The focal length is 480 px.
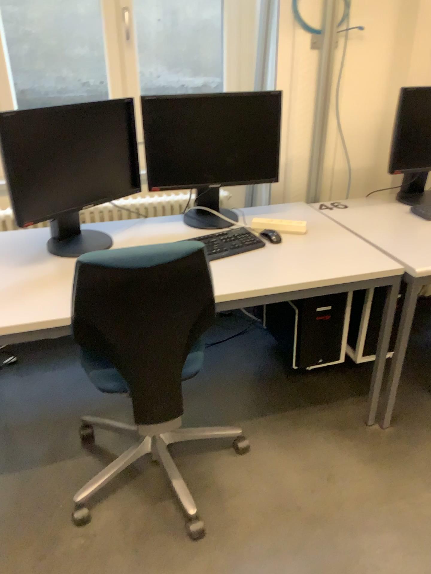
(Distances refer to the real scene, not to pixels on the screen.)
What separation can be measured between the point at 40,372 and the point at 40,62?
2.74m

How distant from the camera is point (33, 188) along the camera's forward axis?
158 centimetres

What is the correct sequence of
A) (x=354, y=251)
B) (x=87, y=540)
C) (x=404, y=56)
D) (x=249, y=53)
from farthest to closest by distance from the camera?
(x=249, y=53), (x=404, y=56), (x=354, y=251), (x=87, y=540)

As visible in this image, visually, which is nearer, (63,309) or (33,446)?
(63,309)

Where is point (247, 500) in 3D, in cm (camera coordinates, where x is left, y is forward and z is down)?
(-11, 166, 77)

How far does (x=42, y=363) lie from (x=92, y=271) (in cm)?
136

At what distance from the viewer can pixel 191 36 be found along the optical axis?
4141mm

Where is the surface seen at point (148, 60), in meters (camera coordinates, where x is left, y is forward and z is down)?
(0.59, 4.23, -1.96)

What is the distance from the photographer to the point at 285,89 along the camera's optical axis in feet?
7.16

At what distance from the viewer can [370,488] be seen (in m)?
1.70

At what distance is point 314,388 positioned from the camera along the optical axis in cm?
220

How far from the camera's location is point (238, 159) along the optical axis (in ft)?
6.47

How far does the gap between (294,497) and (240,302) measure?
737mm

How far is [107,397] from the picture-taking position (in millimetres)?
2141

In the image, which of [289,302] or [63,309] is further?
[289,302]

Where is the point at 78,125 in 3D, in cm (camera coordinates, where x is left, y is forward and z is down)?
(47, 164, -54)

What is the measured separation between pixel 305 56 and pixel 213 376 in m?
1.52

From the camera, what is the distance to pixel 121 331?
4.34ft

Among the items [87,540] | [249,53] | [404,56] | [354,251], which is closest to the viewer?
[87,540]

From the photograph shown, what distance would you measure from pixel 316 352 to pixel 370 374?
16.1 inches

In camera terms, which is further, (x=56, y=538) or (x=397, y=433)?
(x=397, y=433)

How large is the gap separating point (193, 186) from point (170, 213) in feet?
1.32

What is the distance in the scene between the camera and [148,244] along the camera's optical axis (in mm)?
1293
